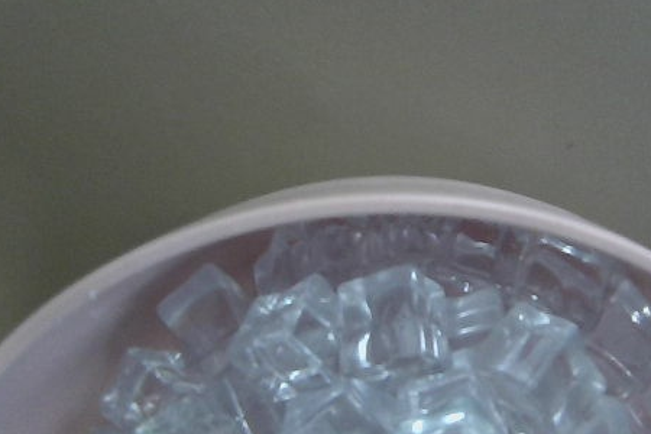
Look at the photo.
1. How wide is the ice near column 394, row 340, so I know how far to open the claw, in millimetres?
26 millimetres
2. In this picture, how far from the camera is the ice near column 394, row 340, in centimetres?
16.9 centimetres
